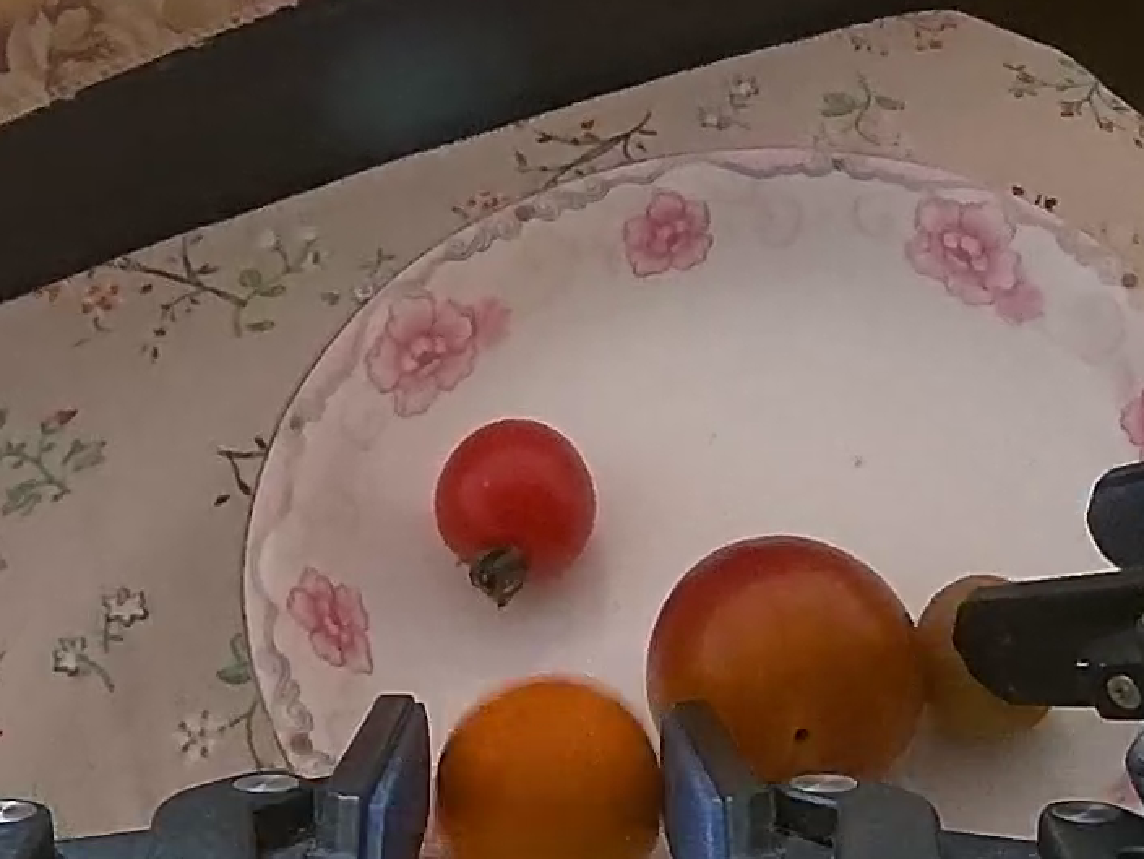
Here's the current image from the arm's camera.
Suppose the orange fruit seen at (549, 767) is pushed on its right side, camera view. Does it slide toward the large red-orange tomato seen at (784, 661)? No.
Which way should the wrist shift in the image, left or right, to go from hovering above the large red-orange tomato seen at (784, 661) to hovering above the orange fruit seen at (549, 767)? Left.
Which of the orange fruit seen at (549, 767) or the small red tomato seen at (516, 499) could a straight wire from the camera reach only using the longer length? The small red tomato.
